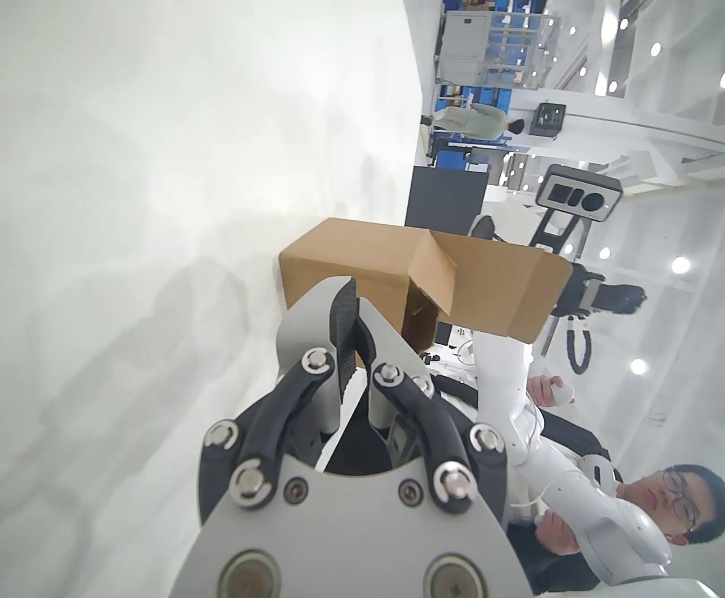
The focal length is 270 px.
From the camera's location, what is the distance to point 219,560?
0.153 feet

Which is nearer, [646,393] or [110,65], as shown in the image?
[110,65]

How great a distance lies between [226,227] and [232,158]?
0.098ft

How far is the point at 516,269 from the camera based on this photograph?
184 millimetres

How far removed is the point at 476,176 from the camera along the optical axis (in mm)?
1042

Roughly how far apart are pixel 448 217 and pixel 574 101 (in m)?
6.650

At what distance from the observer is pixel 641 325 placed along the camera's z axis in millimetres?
4220

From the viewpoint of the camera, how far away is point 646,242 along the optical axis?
4553 mm

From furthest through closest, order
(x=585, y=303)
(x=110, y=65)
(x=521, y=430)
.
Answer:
(x=521, y=430) → (x=585, y=303) → (x=110, y=65)

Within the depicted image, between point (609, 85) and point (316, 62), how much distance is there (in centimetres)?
782.9

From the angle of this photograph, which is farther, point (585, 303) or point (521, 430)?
point (521, 430)

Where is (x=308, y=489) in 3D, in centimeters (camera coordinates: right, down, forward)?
(-1.0, 4.1, 5.7)

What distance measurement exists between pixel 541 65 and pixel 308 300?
6.895 metres

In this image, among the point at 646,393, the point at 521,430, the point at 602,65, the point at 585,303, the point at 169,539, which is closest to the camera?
the point at 169,539

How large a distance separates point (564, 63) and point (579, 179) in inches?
297.07

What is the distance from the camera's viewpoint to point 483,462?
0.218ft

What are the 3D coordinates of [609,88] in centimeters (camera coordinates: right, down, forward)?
(495.5, -416.7, 465.8)

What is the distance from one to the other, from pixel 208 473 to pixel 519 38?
673.1cm

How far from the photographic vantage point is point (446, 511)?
0.053m

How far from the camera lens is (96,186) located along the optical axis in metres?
0.069

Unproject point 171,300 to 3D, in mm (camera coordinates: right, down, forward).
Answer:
(-69, -1, 100)

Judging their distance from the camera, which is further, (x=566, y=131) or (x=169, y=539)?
(x=566, y=131)

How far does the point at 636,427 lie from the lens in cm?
392.6
